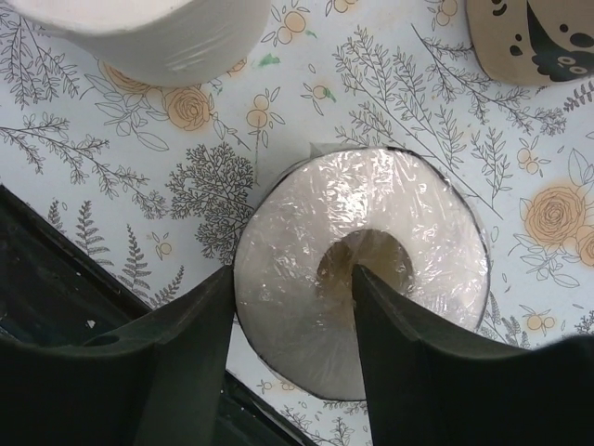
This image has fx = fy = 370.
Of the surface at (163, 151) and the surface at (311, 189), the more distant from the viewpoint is the surface at (163, 151).
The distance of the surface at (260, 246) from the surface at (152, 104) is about 0.14 m.
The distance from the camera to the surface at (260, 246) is 0.13 m.
